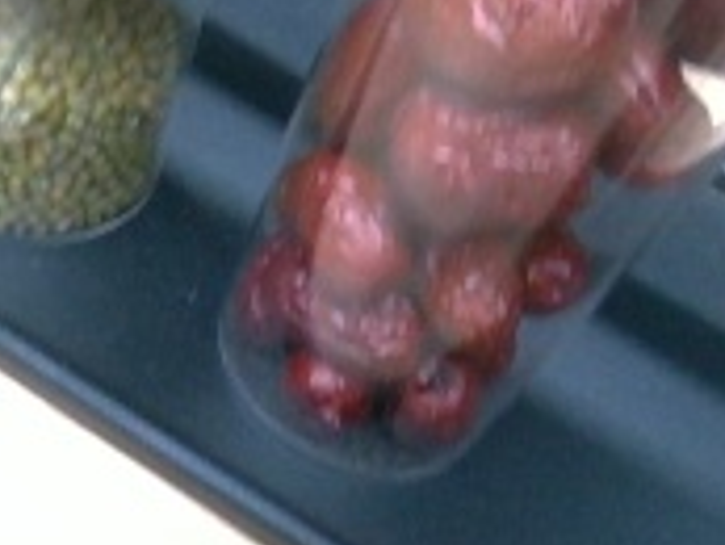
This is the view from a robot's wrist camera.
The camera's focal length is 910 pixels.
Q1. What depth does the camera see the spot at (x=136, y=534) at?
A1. 15.7 centimeters, roughly.

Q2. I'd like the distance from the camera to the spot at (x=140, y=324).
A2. Its depth is about 17.9 centimeters.

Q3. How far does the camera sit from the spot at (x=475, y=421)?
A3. About 17.7 centimeters.

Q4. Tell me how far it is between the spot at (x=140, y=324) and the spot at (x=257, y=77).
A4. 8.8 centimeters or so.

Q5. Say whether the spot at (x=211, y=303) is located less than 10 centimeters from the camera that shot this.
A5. No.

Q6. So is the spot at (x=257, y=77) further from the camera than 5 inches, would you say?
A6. Yes.

